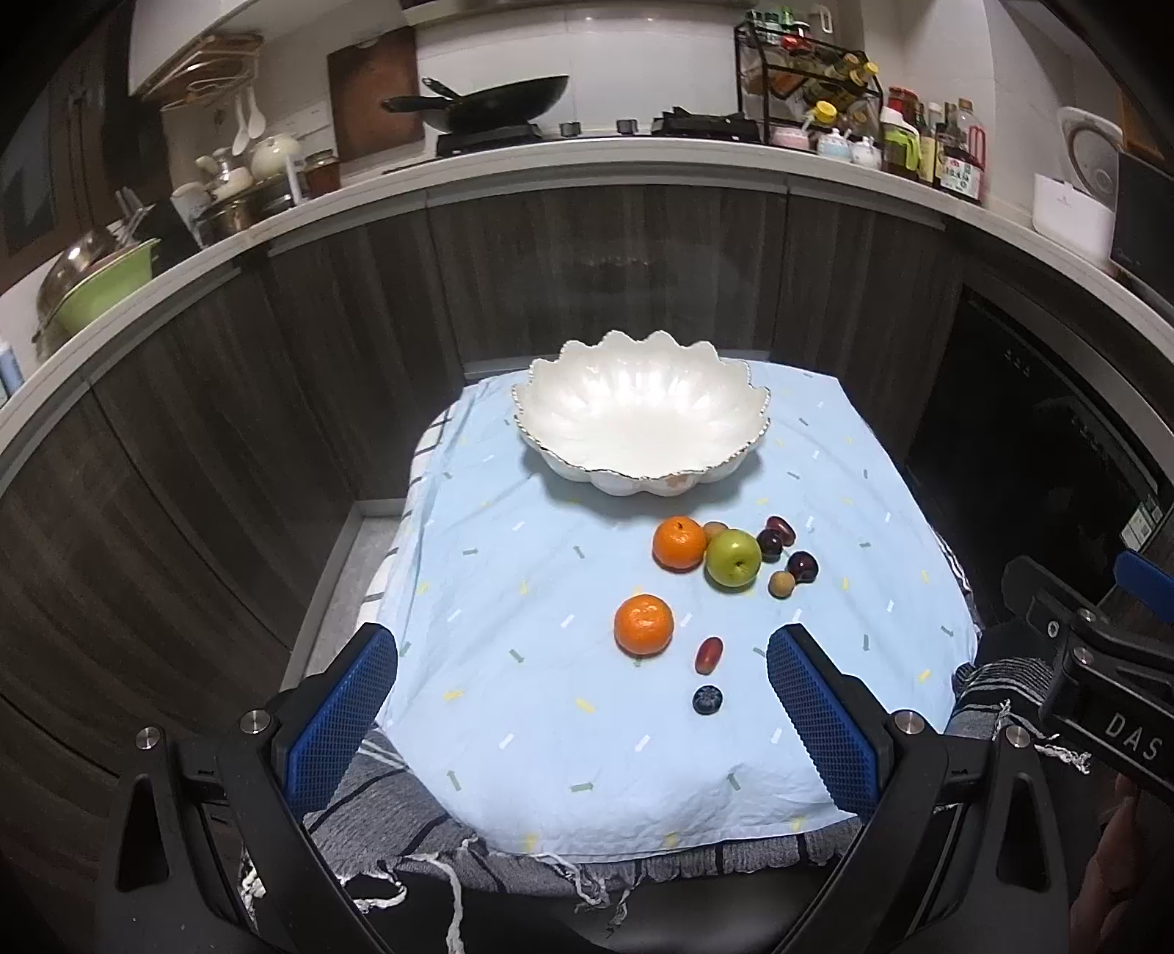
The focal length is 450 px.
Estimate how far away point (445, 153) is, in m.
0.677
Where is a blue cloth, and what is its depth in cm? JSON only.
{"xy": [580, 753], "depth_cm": 27.6}
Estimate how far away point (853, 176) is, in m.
0.491
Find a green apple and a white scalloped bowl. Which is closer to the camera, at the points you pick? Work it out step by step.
Green apple: pixel (731, 555), depth ~ 34.8 cm
White scalloped bowl: pixel (625, 415), depth ~ 55.1 cm
Comparison: 34.8 < 55.1
Closer: green apple
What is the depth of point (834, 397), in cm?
54.6
